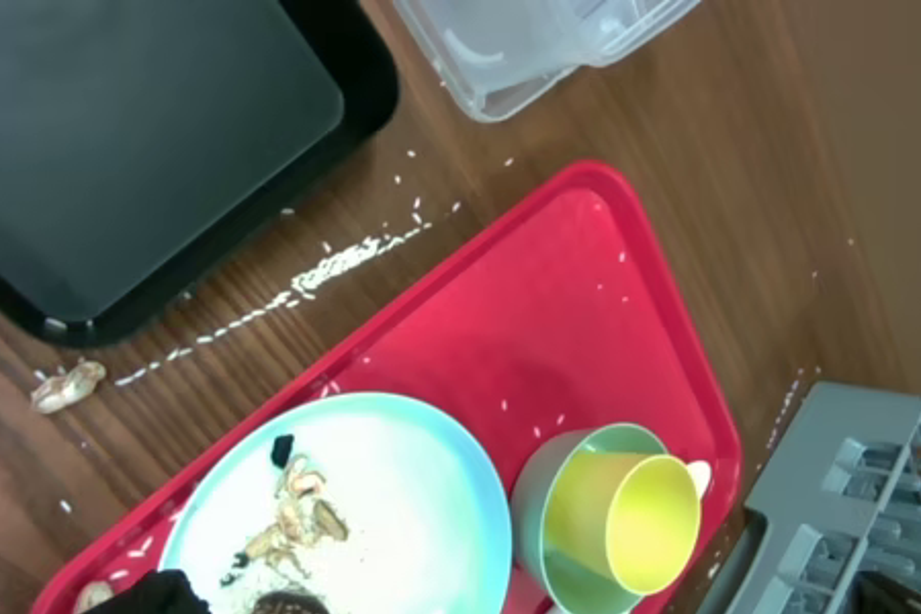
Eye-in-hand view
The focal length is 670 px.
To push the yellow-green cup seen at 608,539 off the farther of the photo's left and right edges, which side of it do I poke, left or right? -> right
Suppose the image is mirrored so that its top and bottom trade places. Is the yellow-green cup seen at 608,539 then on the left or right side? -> right
